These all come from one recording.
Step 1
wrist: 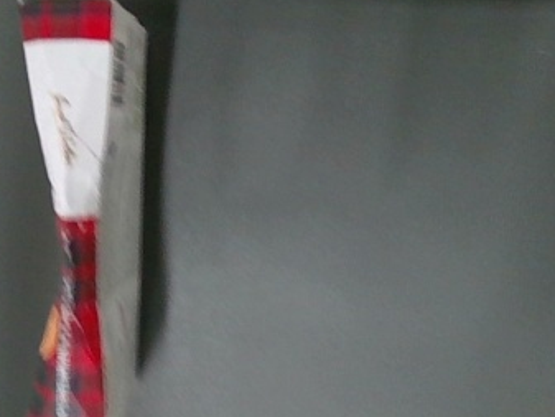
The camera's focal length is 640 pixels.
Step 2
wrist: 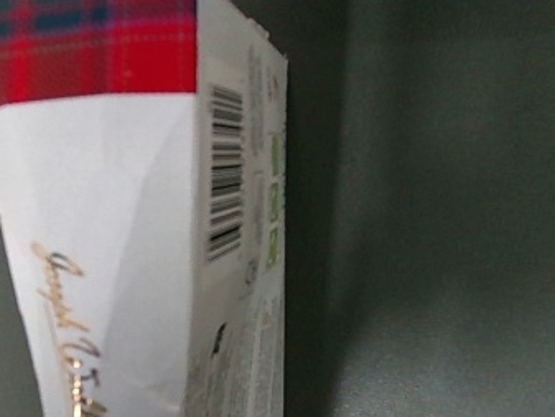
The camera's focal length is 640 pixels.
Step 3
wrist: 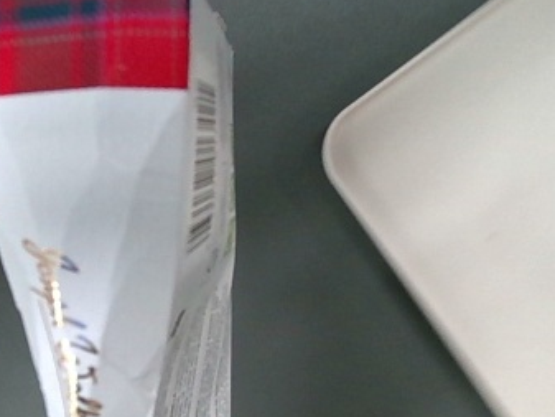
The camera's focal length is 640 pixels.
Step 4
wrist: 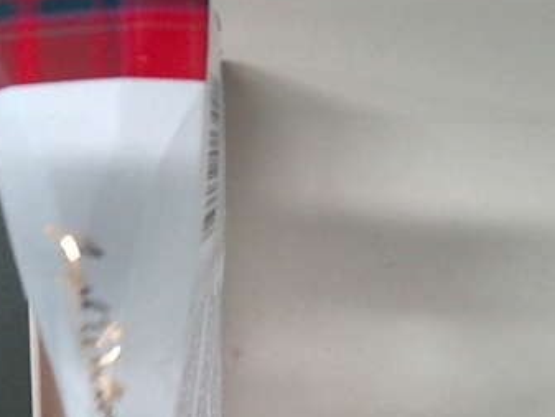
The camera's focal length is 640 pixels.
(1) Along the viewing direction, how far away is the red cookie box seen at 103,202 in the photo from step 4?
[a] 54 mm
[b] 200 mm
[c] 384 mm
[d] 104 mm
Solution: [d]
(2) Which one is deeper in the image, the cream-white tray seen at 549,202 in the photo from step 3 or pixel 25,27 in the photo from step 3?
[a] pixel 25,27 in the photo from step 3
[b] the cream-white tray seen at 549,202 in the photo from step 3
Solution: [b]
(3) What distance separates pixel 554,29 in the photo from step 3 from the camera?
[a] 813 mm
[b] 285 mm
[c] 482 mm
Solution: [c]
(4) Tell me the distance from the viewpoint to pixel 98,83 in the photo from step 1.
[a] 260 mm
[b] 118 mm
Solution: [a]
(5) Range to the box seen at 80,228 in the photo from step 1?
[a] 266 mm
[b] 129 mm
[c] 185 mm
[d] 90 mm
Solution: [a]
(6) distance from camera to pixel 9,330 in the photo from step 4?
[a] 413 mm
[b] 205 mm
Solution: [b]
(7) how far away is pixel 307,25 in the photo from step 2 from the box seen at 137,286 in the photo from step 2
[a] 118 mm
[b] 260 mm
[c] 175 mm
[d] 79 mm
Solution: [a]
